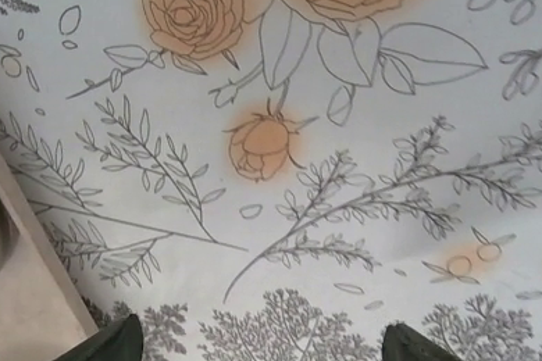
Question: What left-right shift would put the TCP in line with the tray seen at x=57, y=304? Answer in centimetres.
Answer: 7.4 centimetres left

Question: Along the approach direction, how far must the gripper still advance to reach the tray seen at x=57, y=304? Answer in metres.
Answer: 0.032 metres

